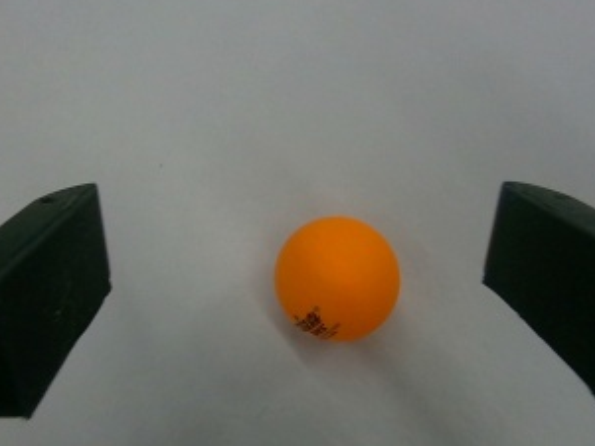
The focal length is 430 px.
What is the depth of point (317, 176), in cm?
17.1
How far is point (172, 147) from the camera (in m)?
0.179
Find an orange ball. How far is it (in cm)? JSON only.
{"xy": [339, 275], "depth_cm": 12.4}
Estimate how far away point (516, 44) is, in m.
0.182
